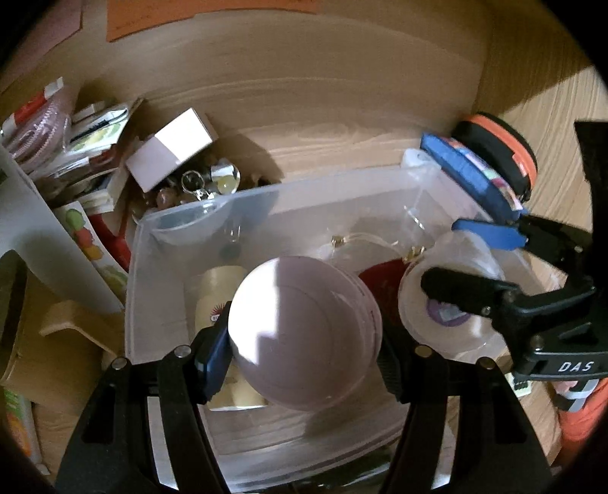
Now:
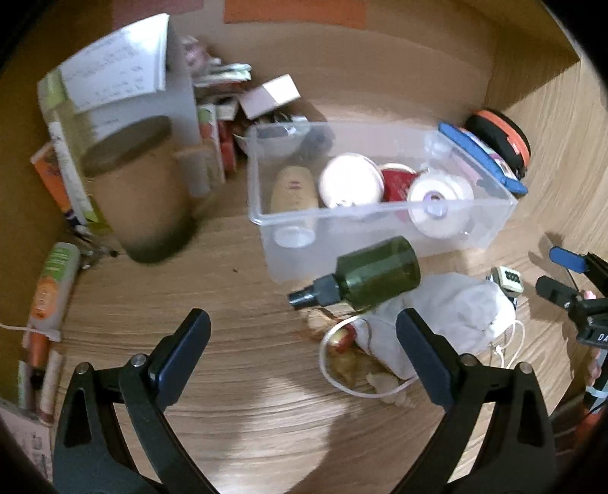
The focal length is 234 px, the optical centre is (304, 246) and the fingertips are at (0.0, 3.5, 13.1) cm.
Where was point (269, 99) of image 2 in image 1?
[169, 157]
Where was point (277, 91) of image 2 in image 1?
[179, 141]
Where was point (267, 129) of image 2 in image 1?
[169, 215]
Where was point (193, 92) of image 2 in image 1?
[42, 194]
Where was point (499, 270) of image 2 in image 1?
[508, 381]
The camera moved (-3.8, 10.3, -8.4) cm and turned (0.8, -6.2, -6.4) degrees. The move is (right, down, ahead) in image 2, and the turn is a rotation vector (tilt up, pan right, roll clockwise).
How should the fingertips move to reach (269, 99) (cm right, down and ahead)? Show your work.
Same point in image 1: (169, 157)
Lens distortion: too large to triangulate
Depth by eye ≈ 24.4 cm
Right of the camera ≈ -4.2 cm
Down from the camera ≈ -18.1 cm
From the fingertips = (right, down, depth) - fingertips = (-4.2, -18.1, 24.4) - (0.0, 3.5, 13.1) = (-4.2, -21.6, 11.3) cm
Between the fingers? no
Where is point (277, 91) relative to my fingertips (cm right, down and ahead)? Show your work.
Same point in image 1: (179, 141)
Lens distortion: too large to triangulate
Depth by eye ≈ 24.0 cm
Right of the camera ≈ -3.2 cm
Down from the camera ≈ -19.0 cm
From the fingertips = (right, down, depth) - fingertips = (-3.2, -19.0, 24.0) - (0.0, 3.5, 13.1) = (-3.2, -22.5, 10.9) cm
Between the fingers? no
